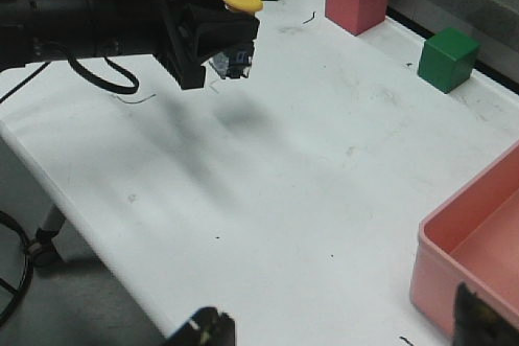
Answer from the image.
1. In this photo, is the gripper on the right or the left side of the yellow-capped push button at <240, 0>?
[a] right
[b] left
[a]
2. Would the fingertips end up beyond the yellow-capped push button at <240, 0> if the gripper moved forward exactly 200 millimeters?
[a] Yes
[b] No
[b]
